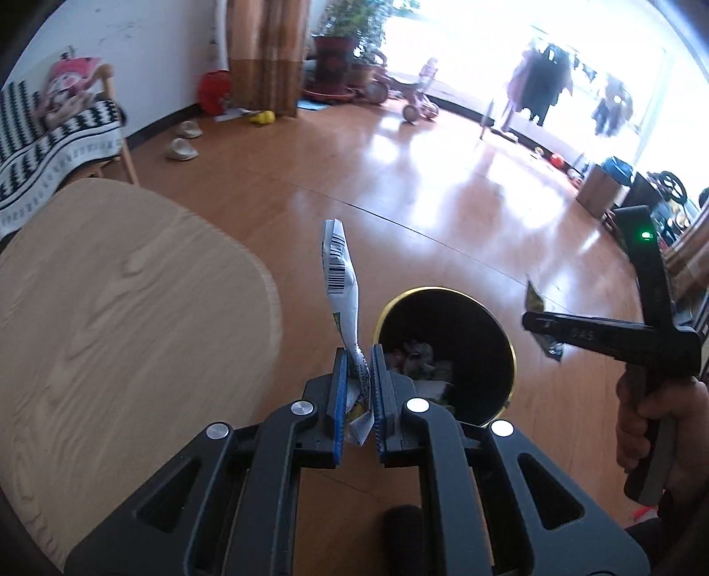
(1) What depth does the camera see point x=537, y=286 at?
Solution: 88.6 cm
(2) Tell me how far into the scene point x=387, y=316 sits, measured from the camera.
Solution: 41.5 cm
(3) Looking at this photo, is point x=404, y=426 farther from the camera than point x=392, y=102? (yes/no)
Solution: no
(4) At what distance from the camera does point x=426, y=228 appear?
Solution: 96.1 cm
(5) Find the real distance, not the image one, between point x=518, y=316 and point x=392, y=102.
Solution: 232.5 cm
